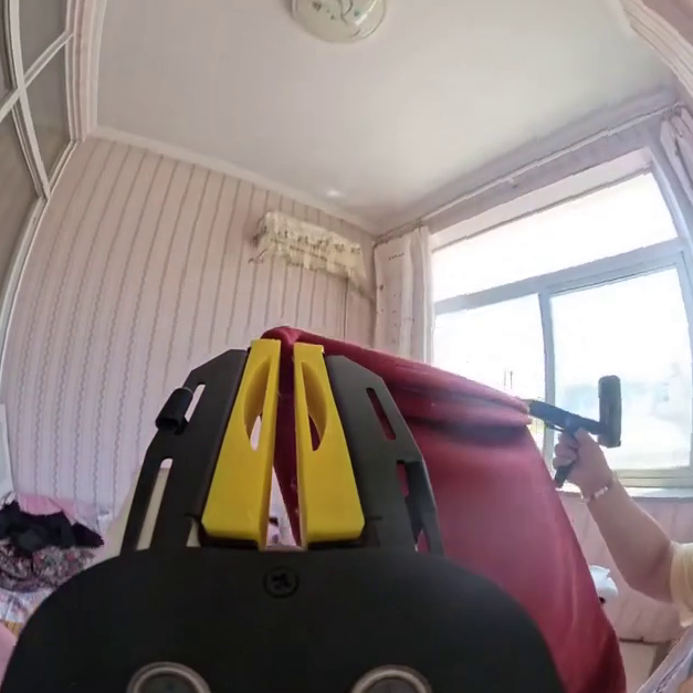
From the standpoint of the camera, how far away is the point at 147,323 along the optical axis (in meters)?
1.599

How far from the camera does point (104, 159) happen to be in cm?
146.2

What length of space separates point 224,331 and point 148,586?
6.594 feet

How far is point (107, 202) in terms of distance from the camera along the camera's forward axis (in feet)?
4.849

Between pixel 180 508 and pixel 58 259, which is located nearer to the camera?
pixel 180 508

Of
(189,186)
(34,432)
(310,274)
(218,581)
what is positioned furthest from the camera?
(310,274)

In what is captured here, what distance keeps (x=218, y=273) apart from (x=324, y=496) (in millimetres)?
2090

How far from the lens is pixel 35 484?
1.070 meters

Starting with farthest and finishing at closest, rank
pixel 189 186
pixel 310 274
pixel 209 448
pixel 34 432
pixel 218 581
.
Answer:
pixel 310 274
pixel 189 186
pixel 34 432
pixel 209 448
pixel 218 581

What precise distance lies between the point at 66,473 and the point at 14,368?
0.677 metres

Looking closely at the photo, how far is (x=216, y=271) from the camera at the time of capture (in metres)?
1.902

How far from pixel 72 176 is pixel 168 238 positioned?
848 mm

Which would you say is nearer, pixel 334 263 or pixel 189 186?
pixel 189 186

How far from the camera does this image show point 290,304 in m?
2.217

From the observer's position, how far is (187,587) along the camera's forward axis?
4.1 cm

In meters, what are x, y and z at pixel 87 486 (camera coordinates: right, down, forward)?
(-1.437, 0.833, 1.269)

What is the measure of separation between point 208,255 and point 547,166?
2338mm

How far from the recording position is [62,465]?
3.914 feet

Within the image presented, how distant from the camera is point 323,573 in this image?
0.049m

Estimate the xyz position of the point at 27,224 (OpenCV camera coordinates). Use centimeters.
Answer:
(-178.9, -70.7, 106.7)

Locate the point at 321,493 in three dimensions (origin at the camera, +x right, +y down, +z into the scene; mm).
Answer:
(-5, 34, 68)

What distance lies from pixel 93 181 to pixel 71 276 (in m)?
0.696
